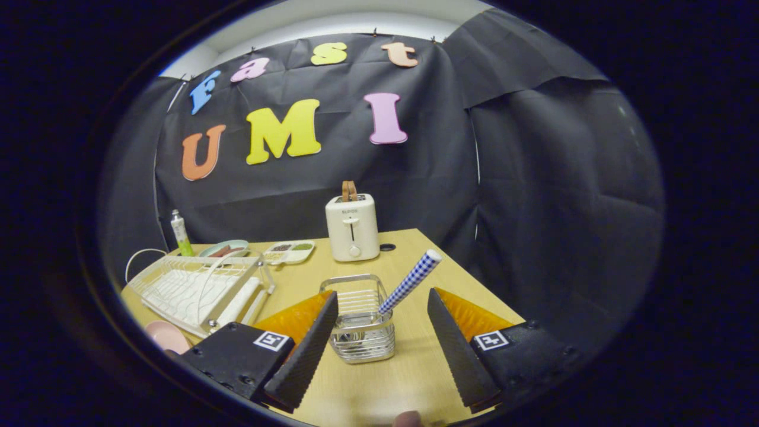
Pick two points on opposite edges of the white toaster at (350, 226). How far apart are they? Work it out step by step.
Real span ≈ 12.0 cm
Edge pixels: (327, 229), (377, 223)
Span in the image = √((377 - 327)² + (229 - 223)²) = 50 px
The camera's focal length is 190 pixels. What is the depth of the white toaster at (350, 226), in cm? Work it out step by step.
Distance = focal length · real span / span in the image = 190 · 12.0 / 50 = 45.6 cm
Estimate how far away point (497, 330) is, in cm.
6.5
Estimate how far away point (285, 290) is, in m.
0.327
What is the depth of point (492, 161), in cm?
67.5
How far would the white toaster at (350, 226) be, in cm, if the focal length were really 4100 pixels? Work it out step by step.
Distance = focal length · real span / span in the image = 4100 · 12.0 / 50 = 984.0 cm
